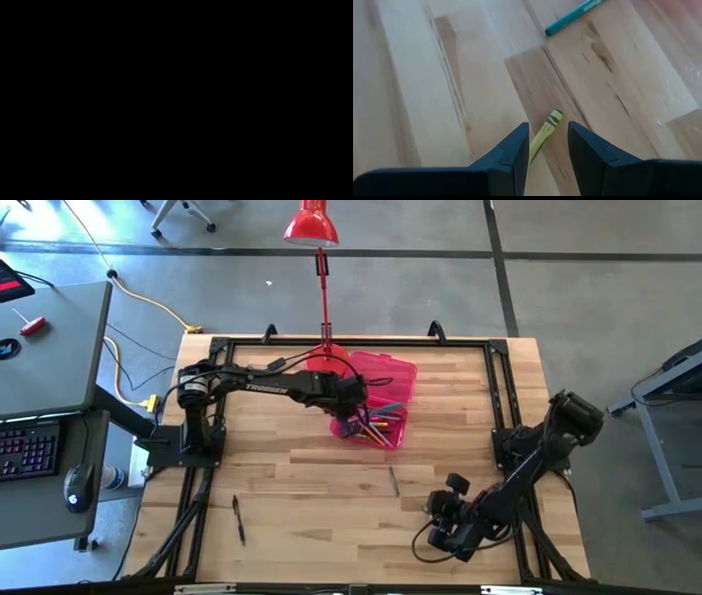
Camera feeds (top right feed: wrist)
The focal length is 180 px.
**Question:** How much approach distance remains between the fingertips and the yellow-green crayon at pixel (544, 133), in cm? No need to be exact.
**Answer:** 2 centimetres.

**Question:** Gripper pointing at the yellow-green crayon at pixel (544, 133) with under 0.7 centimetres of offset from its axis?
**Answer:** No.

